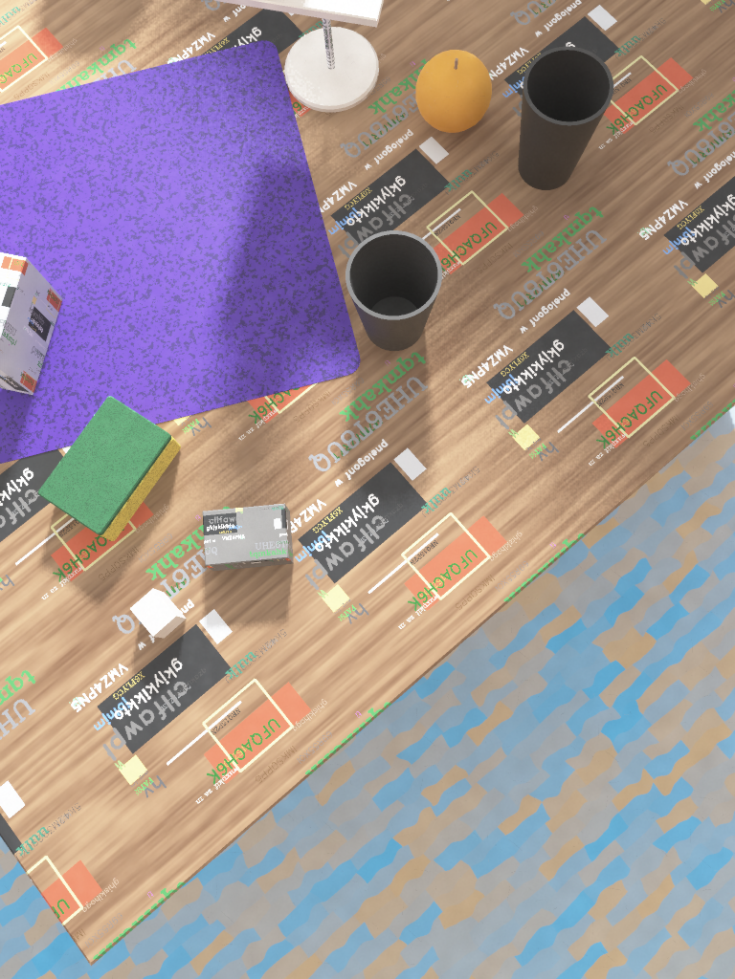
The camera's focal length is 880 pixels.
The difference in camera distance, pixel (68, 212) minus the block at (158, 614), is 10.4 cm.
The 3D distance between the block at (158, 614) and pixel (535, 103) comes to 48.9 cm.
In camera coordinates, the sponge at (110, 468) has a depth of 65.9 cm.
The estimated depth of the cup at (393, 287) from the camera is 70.2 cm.
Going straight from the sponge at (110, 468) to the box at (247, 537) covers 11.7 cm.
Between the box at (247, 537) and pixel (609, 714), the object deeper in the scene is pixel (609, 714).
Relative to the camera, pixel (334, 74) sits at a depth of 75.6 cm.
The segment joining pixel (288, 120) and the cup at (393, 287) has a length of 18.7 cm.
